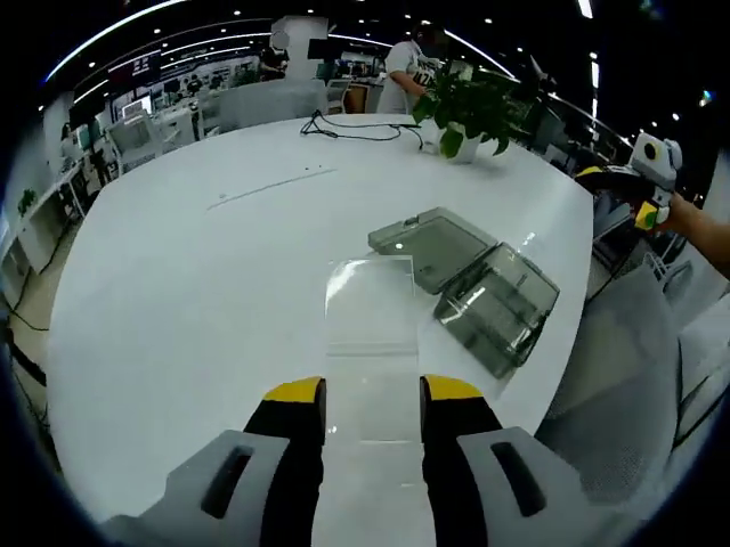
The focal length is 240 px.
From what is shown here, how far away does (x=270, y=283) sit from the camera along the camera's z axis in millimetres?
262

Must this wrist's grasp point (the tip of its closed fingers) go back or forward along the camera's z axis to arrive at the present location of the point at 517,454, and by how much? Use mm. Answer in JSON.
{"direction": "back", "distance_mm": 70}

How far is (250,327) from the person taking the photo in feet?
0.722

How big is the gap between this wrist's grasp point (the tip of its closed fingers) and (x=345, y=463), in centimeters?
10.4

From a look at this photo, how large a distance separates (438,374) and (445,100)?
67.6cm

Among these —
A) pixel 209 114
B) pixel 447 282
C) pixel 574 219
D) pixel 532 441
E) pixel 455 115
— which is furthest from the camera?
pixel 209 114

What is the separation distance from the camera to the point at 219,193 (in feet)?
1.266

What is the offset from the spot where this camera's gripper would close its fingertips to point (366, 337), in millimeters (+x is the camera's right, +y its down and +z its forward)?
(-6, -23, 13)

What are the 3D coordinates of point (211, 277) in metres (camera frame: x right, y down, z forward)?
(-0.199, 0.006, 0.254)

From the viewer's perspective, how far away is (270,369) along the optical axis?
0.640 ft

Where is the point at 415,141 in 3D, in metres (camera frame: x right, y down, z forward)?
(0.160, -0.461, 0.748)

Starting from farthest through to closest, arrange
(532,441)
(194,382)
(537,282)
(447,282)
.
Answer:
(537,282), (447,282), (194,382), (532,441)

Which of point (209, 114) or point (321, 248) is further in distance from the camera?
point (209, 114)

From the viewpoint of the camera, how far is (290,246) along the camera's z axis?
1.011 ft

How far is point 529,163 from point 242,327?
141.7 centimetres

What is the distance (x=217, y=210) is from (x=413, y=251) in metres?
0.336

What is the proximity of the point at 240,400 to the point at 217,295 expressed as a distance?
0.128 metres

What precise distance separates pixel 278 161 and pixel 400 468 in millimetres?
608

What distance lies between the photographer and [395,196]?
0.437m

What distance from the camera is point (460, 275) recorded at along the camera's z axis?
25.9cm

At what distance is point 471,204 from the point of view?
0.469 metres

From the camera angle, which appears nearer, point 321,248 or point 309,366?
point 309,366

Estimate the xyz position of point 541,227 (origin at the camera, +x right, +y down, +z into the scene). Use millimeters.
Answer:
(418, -111, 472)

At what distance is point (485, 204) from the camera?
1.584 ft

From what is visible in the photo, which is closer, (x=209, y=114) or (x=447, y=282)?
(x=447, y=282)

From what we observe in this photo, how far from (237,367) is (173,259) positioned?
206 millimetres

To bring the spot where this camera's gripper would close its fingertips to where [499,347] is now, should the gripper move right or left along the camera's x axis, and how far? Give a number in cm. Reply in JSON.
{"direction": "right", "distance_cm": 11.8}
